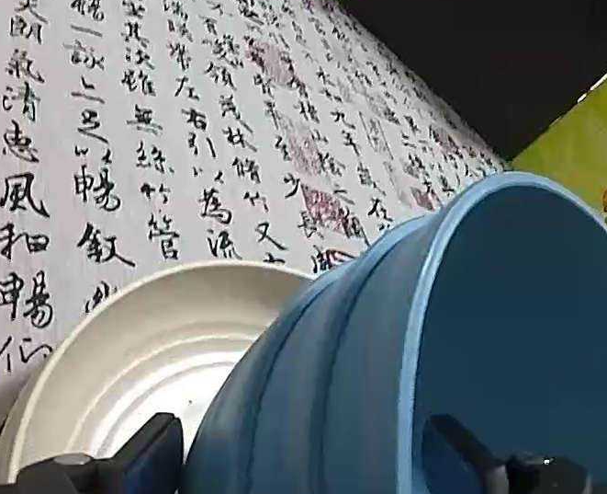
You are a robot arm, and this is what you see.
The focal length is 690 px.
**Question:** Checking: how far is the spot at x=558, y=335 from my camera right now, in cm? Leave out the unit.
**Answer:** 20.8

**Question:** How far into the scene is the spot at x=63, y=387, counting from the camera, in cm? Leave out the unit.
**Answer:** 18.3

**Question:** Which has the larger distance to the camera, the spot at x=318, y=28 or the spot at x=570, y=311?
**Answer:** spot at x=318, y=28

